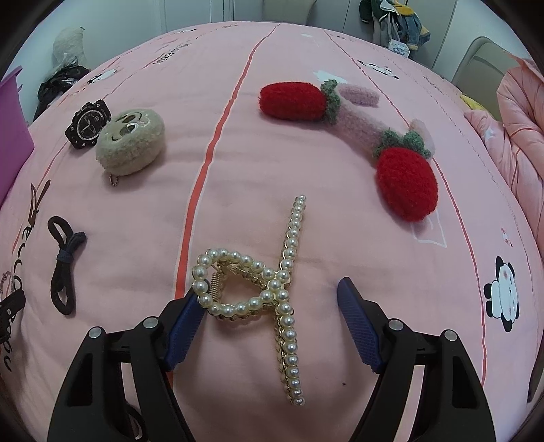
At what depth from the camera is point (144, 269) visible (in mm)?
109

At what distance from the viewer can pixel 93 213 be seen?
4.86 inches

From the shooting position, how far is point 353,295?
0.10 metres

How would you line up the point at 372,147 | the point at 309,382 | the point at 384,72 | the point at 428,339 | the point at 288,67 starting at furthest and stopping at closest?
1. the point at 384,72
2. the point at 288,67
3. the point at 372,147
4. the point at 309,382
5. the point at 428,339

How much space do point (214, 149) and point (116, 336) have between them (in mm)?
151

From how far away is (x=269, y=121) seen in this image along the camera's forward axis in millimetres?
183

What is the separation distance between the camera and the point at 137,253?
113 millimetres

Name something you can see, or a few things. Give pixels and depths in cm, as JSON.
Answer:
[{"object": "strawberry plush headband", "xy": [360, 136], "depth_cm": 16.4}]

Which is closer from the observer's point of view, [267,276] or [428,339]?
[428,339]

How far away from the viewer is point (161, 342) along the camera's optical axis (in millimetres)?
64

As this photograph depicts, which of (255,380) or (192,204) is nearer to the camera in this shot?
(255,380)

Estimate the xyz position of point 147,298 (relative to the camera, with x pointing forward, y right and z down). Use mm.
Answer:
(101, -73, 39)

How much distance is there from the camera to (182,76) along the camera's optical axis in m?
0.25

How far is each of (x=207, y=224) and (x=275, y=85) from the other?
5.94 inches

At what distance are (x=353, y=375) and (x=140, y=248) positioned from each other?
149mm

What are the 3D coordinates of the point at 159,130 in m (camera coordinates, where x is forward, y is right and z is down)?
(0.136, -0.092, -0.082)

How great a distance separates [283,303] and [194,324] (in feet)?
0.14

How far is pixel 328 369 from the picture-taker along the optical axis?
90 millimetres
